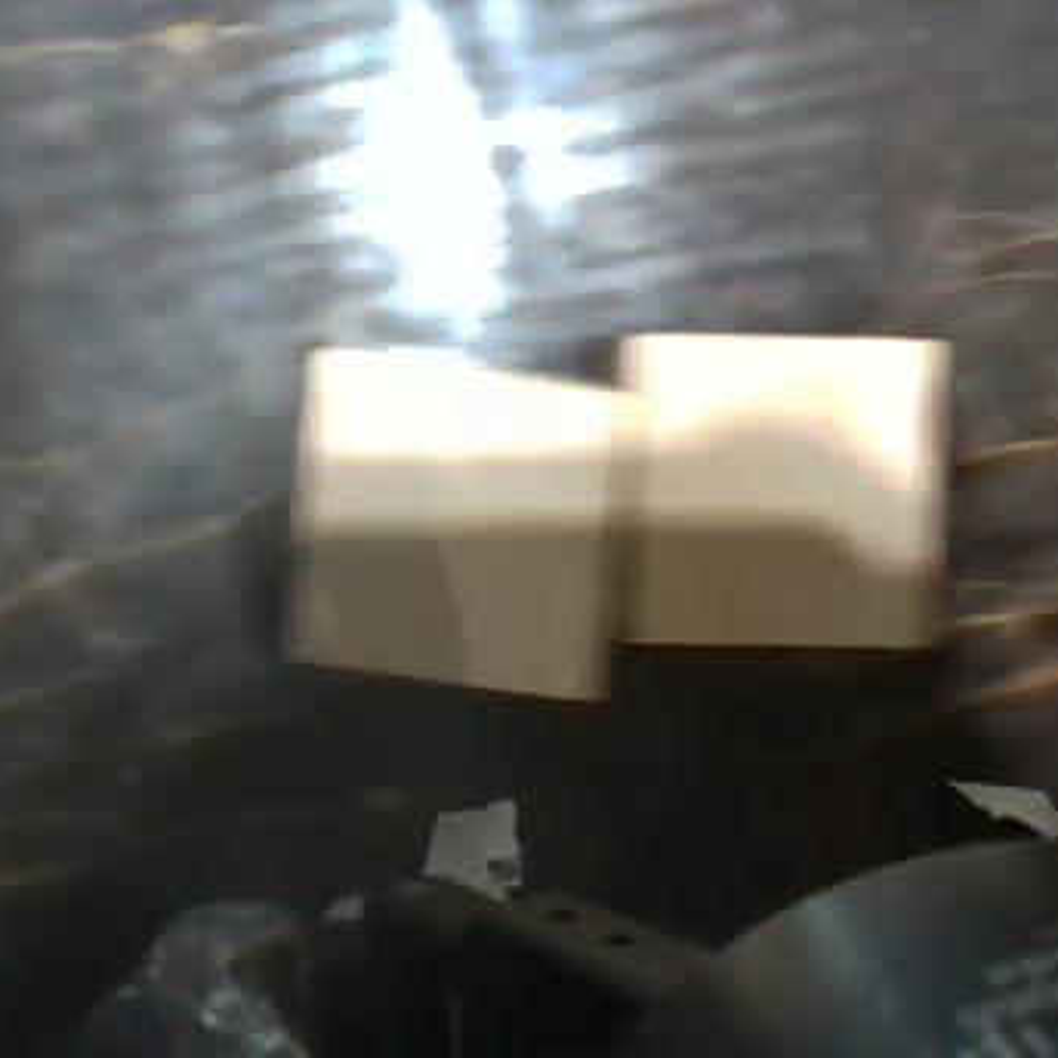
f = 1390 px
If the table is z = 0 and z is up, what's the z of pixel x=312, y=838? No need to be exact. 0 cm
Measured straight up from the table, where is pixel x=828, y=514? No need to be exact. 5 cm
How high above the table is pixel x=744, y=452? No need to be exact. 5 cm
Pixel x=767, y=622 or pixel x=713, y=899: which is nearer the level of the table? pixel x=713, y=899
